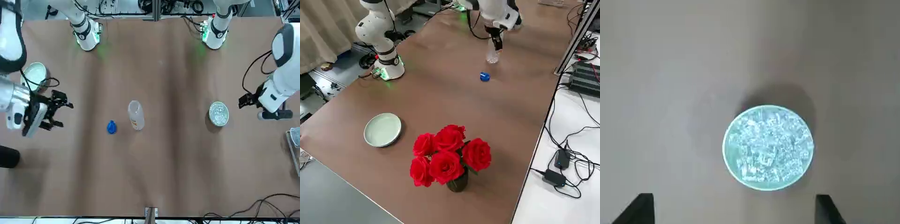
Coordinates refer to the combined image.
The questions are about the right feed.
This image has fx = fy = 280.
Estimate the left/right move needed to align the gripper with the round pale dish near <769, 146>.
To line the gripper up with the round pale dish near <769, 146>, it needs to move 3.3 cm to the right.
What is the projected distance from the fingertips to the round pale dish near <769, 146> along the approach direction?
The gripper's remaining advance to be level with the round pale dish near <769, 146> is 26.2 cm.
